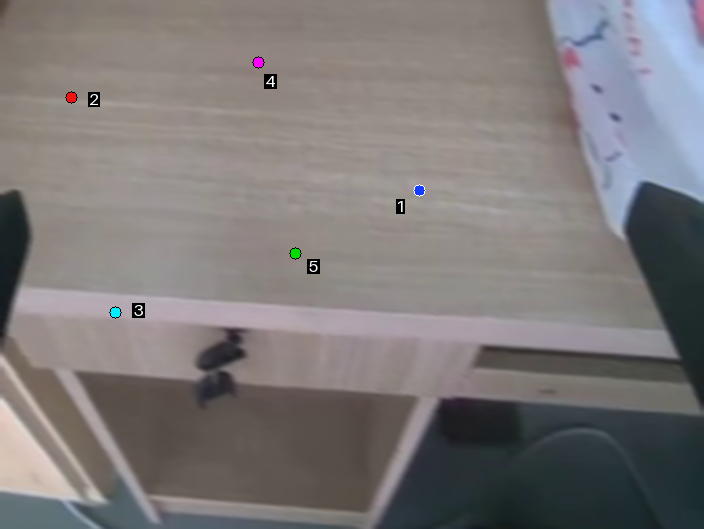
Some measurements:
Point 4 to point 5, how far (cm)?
14 centimeters
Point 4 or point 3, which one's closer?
Point 3
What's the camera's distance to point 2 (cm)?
43 centimeters
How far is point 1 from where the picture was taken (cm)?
42 centimeters
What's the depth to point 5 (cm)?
39 centimeters
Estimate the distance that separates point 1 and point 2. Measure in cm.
21 centimeters
